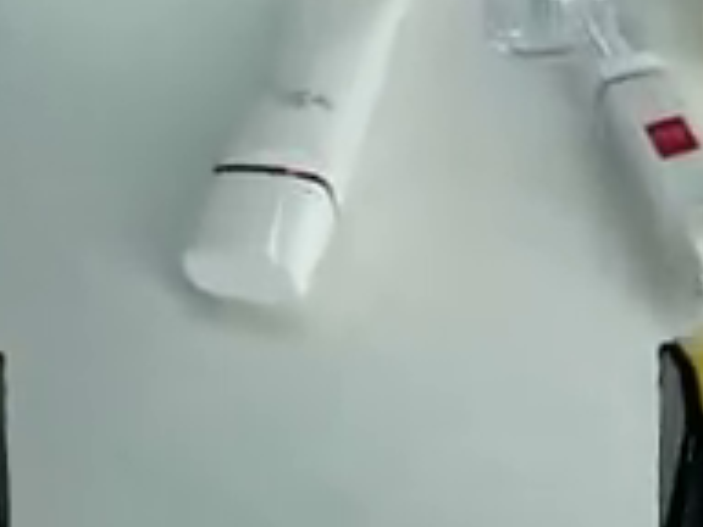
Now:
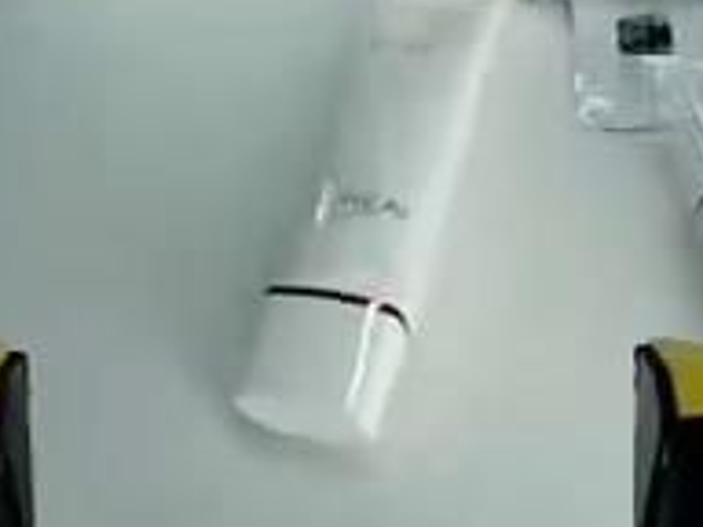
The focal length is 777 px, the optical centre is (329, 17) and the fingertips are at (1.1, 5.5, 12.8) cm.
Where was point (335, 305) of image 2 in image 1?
[269, 178]
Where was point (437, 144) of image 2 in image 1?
[361, 57]
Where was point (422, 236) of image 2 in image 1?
[348, 129]
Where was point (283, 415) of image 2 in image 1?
[224, 278]
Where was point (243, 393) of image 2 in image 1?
[190, 251]
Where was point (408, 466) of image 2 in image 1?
[340, 333]
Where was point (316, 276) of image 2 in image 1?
[253, 152]
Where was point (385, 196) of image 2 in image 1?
[314, 92]
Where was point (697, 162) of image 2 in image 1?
[594, 72]
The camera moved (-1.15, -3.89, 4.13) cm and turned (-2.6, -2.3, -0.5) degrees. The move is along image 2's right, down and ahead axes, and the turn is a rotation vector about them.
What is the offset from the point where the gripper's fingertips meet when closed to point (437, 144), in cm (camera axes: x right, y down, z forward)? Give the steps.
Match in image 1: (361, 57)
Lens distortion: small
Without the rotation = (361, 57) rotated by (2.6, 2.3, 0.5) degrees = (392, 22)
Parallax in y = 22 - 144 = -122 px
Pixels from centre = 22 - 17 = 5 px
Depth = (focal length · move down - pixels from centre · move ahead) / parallax = (777 · (-3.89) - 5 · 4.13) / (-122) = (-3022.53 - 20.65) / (-122) = -3043.18 / (-122) = 24.9 cm
Right of the camera = (x - centre x) · depth / focal length = (437 - 329) · 24.9 / 777 = 3.5 cm
Down from the camera = (y - centre y) · depth / focal length = (144 - 17) · 24.9 / 777 = 4.1 cm
Offset = (right, down, depth) - fingertips = (3.5, 4.1, 24.9) - (1.1, 5.5, 12.8) = (2.4, -1.4, 12.1) cm
If I closed now, would that point be between the fingertips? no
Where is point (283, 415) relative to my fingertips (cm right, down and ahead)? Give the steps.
Match in image 1: (224, 278)
Lens distortion: too large to triangulate
Estimated depth ≈ 19.1 cm
Right of the camera ≈ -1.2 cm
Down from the camera ≈ 10.8 cm
Offset = (right, down, depth) - fingertips = (-1.2, 10.8, 19.1) - (1.1, 5.5, 12.8) = (-2.3, 5.3, 6.3) cm
If I closed now, would that point be between the fingertips? no
